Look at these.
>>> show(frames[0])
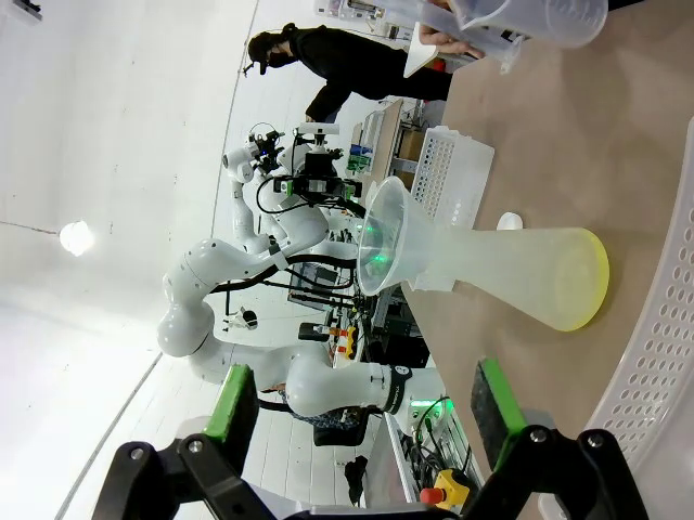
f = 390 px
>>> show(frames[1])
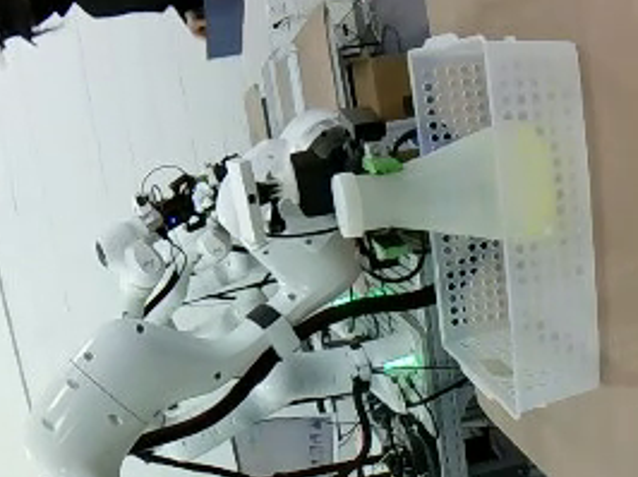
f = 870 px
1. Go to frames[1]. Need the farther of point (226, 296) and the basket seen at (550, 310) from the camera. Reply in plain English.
Of point (226, 296) and the basket seen at (550, 310), the more distant from the viewpoint is point (226, 296).
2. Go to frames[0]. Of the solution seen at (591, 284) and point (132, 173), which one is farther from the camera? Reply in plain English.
For point (132, 173) versus the solution seen at (591, 284), the deeper object is point (132, 173).
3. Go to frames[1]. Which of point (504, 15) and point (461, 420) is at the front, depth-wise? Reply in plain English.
In the comparison between point (504, 15) and point (461, 420), the closer to the camera is point (504, 15).
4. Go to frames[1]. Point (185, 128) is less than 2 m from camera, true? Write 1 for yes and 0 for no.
0
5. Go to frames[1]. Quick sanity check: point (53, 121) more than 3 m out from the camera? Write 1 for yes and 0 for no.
1
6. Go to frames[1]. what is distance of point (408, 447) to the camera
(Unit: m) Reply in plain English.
From where the picture was taken, point (408, 447) is about 2.21 m away.
